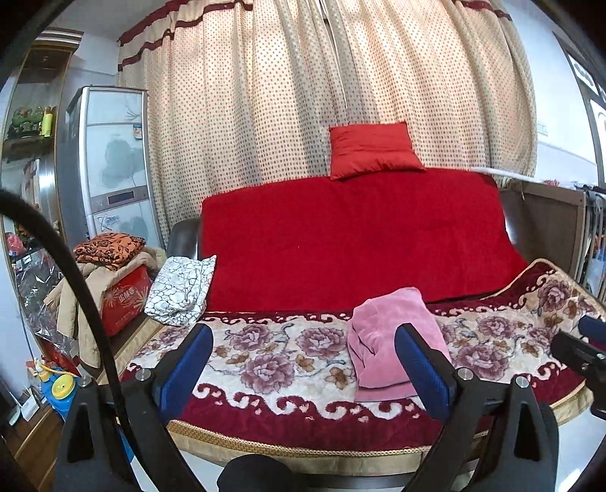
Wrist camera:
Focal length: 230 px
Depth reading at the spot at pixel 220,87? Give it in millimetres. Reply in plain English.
Along the camera's viewing axis, the spot at pixel 220,87 is 959 millimetres out.
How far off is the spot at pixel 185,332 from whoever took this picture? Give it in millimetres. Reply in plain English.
The estimated depth of the spot at pixel 185,332 from the camera is 704 millimetres.
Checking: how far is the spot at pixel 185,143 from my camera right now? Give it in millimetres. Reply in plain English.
The spot at pixel 185,143 lies at roughly 1091 millimetres from the camera.
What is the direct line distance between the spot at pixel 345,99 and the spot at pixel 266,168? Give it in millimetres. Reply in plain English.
In the real scene, the spot at pixel 345,99 and the spot at pixel 266,168 are separated by 557 millimetres, point to point.
